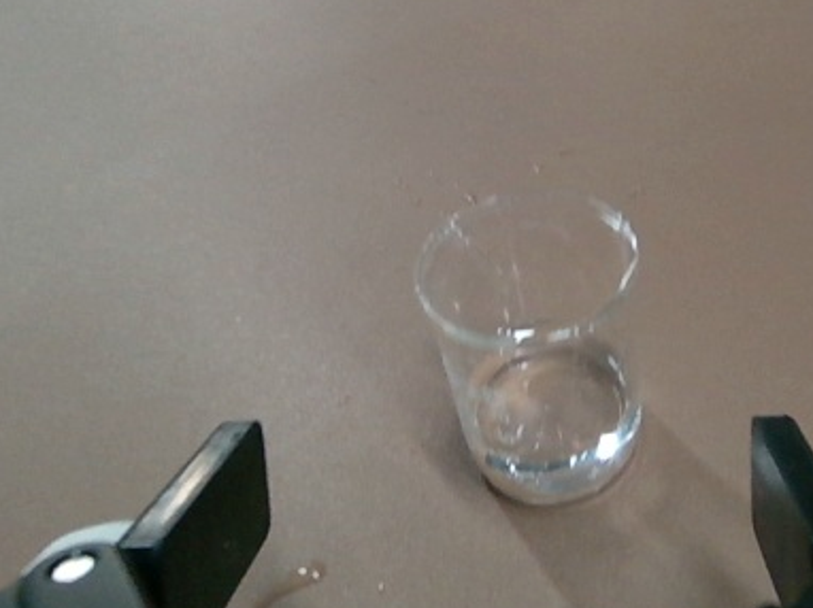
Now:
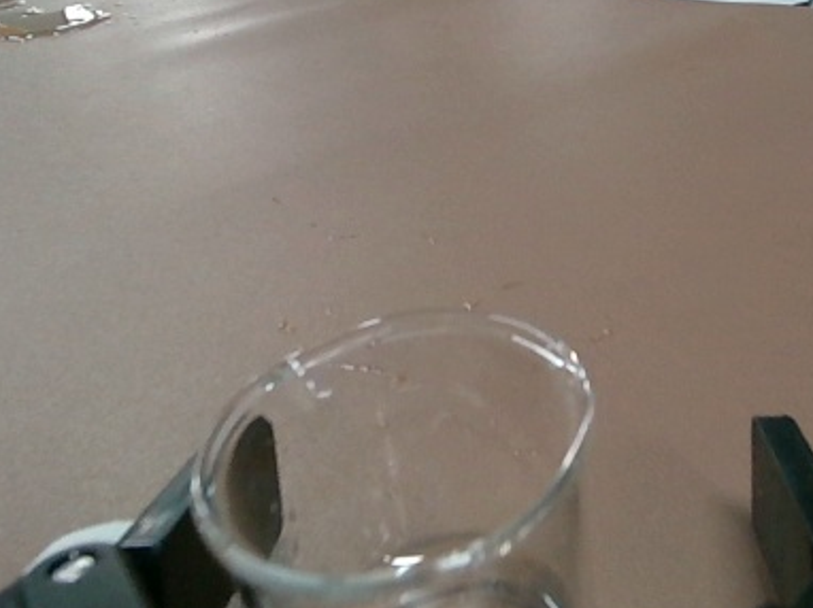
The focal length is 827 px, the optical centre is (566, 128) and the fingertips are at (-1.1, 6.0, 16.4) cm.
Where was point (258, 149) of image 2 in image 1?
[348, 35]
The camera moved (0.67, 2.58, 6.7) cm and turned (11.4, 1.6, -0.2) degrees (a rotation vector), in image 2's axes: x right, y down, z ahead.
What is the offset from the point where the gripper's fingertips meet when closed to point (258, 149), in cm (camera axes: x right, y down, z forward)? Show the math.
In image 1: (348, 35)
Lens distortion: small
With the camera's turn undone = (348, 35) rotated by (-11.4, -1.6, 0.2) degrees = (324, 199)
Shift in x = 324 - 258 = 66 px
Pixels from centre = 324 - 566 = -242 px
Depth = (focal length × move right - pixels from centre × move ahead) / shift = (827 × 0.67 - (-242) × 6.7) / 66 = (554.09 - (-1621.4)) / 66 = 2175.49 / 66 = 33.0 cm
Right of the camera = (x - centre x) × depth / focal length = (258 - 566) × 33.0 / 827 = -12.3 cm
Down from the camera = (y - centre y) × depth / focal length = (149 - 128) × 33.0 / 827 = 0.8 cm
Offset = (right, down, depth) - fingertips = (-12.3, 0.8, 33.0) - (-1.1, 6.0, 16.4) = (-11.2, -5.2, 16.6) cm
Would closing now pinch that exact spot? no
